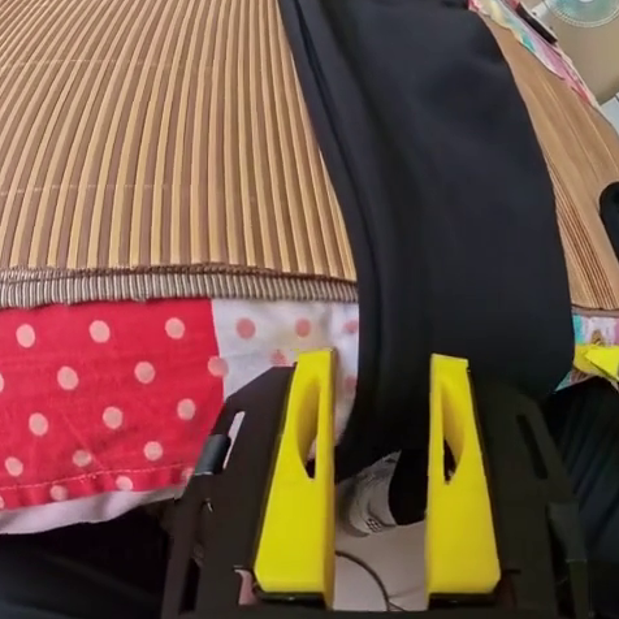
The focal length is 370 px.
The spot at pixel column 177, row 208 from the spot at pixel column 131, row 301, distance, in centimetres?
It's about 4.9 centimetres.

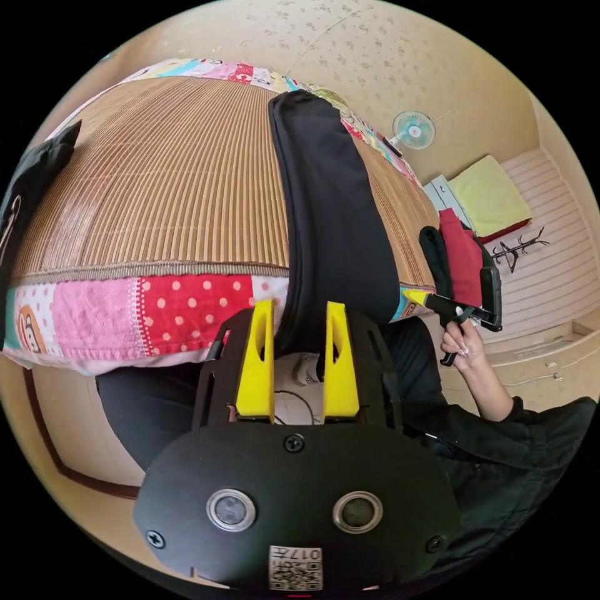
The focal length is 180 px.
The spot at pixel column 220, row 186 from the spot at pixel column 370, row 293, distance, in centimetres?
It's about 27.6 centimetres.

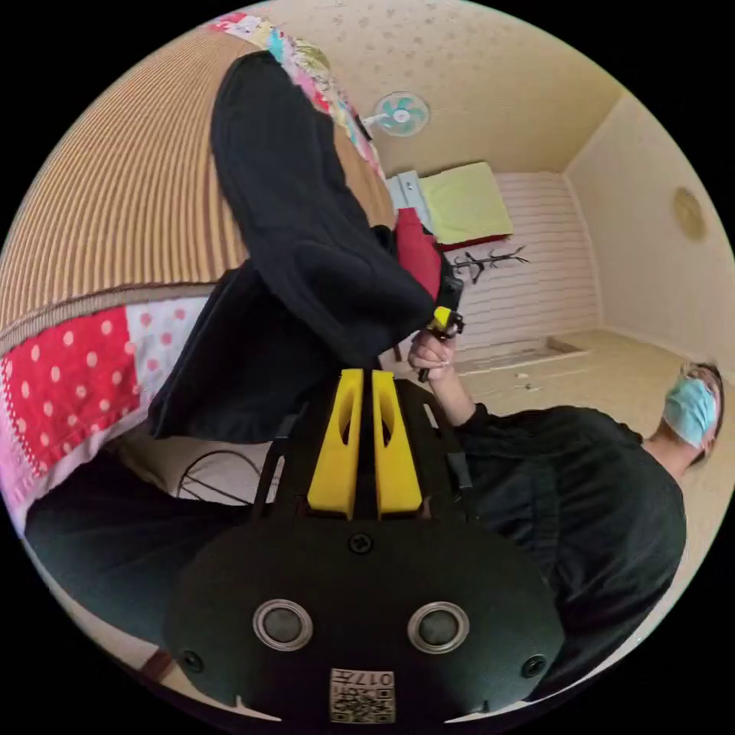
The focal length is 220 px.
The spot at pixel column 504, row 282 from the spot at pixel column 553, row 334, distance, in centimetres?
It's about 94.2 centimetres.

